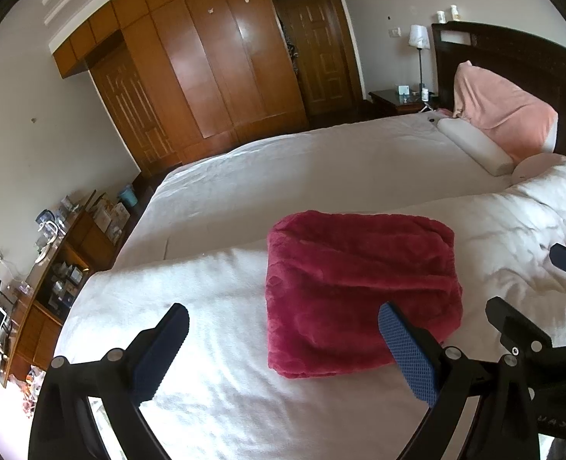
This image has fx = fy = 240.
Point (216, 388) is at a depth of 36.8 centimeters.
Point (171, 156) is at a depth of 319.1 centimeters.
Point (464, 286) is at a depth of 35.8 centimeters.
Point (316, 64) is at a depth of 275.6 centimeters.
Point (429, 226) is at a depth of 38.6 centimeters.
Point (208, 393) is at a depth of 36.4 centimeters.
